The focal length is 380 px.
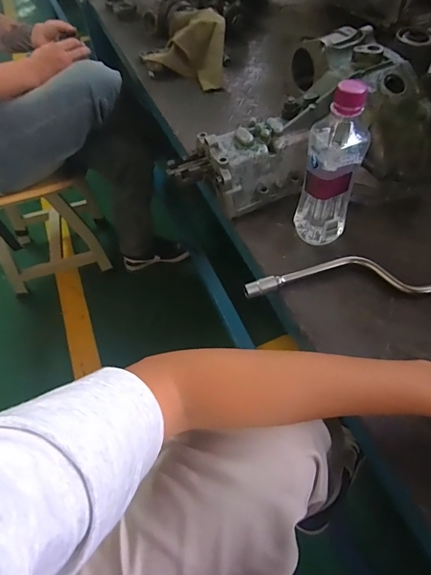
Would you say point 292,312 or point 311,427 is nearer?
point 311,427

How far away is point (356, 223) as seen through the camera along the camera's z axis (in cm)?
54.7

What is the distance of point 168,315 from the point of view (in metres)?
1.476

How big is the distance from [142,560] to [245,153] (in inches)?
18.93

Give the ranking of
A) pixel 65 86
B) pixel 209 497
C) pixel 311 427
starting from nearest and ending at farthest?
pixel 209 497 → pixel 311 427 → pixel 65 86

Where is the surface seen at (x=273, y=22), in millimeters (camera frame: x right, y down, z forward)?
(160, -734, 1062)

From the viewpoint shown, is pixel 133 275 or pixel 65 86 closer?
pixel 65 86

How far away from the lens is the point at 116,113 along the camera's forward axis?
1061 mm

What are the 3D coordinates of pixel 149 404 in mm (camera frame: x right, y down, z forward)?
(-45, 81, 264)

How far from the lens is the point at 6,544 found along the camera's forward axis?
0.154 meters

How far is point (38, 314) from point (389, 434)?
4.357 ft

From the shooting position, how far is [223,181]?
52.5 centimetres

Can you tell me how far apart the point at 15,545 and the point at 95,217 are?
1.572m

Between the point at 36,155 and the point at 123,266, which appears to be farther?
the point at 123,266

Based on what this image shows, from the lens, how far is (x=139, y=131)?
44.03 inches

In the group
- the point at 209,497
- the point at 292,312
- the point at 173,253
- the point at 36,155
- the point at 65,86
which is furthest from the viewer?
the point at 173,253

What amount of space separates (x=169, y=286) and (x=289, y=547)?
3.905 ft

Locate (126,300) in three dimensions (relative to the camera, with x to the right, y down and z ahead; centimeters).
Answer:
(-34.3, 4.9, 147.3)

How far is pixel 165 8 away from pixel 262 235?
747 mm

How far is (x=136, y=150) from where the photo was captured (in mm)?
1169

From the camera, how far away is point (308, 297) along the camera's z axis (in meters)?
0.479

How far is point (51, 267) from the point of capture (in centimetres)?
139.1

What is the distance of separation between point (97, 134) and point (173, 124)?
0.451 meters
